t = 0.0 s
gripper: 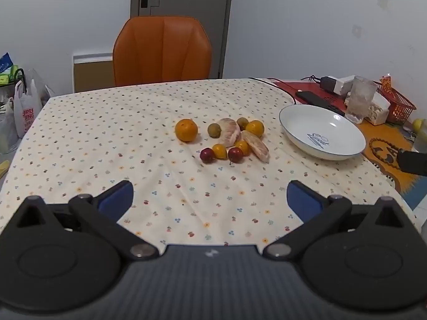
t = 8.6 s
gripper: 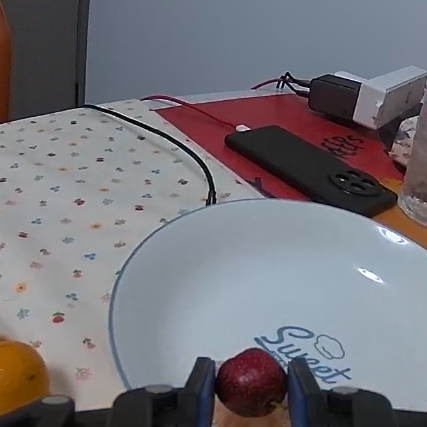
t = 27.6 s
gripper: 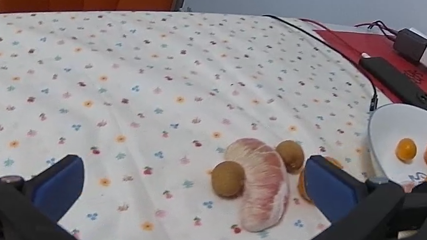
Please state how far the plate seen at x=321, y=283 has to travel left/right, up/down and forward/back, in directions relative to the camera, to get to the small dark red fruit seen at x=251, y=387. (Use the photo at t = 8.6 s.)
4.3 centimetres left / 2.2 centimetres down / 15.7 centimetres back

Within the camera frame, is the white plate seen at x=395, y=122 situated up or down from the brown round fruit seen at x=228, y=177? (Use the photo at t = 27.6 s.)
Up

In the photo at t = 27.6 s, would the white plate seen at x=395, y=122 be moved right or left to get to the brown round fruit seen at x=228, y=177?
Left

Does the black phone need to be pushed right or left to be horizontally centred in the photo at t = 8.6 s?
Left

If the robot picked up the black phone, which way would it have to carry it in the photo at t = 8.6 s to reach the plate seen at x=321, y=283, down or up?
Down

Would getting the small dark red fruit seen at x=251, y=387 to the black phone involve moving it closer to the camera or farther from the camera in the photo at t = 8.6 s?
Farther

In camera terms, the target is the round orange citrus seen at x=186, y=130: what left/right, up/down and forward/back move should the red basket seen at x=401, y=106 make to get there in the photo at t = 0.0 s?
68.6 centimetres left / 7.6 centimetres down / 17.1 centimetres back

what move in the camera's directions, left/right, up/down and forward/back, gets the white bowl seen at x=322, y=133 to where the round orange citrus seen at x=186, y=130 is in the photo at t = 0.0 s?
30.4 centimetres left / 0.9 centimetres up / 7.9 centimetres back

